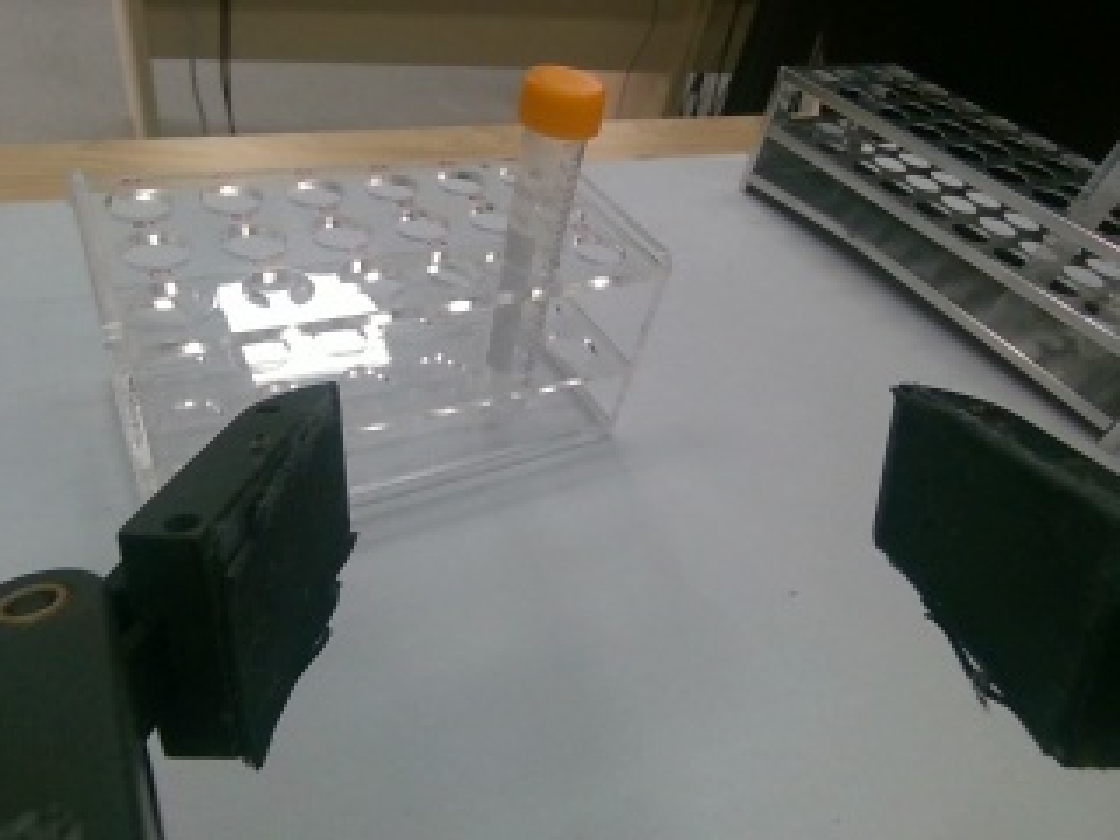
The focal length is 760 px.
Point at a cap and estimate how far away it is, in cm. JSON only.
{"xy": [565, 96], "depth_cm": 18.0}
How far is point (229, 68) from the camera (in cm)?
135.1
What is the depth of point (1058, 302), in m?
0.329
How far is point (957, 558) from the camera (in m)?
0.086
